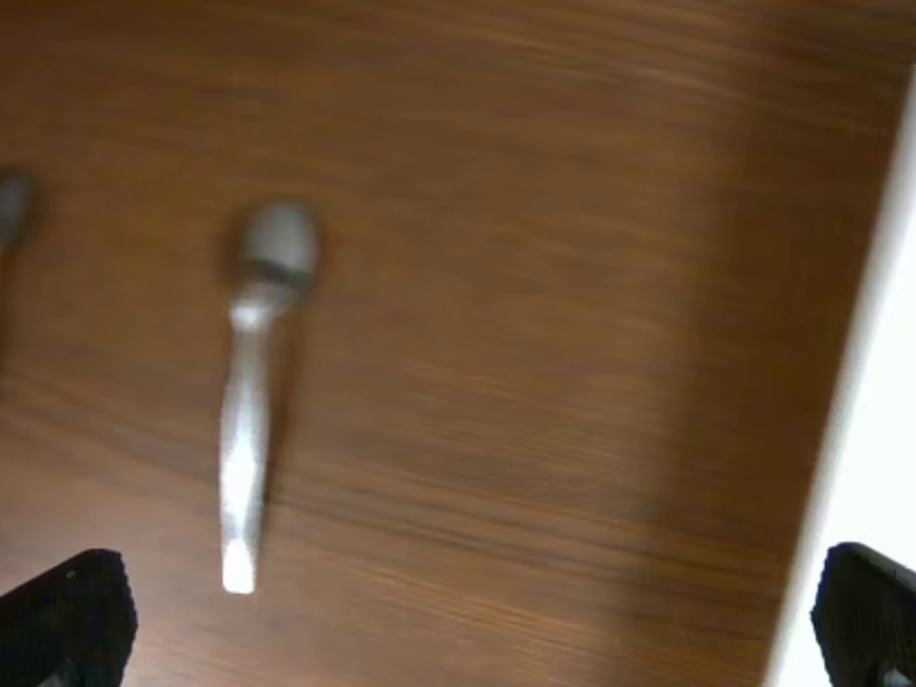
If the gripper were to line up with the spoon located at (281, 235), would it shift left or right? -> I'm going with left.
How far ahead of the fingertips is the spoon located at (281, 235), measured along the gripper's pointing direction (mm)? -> Approx. 168 mm.
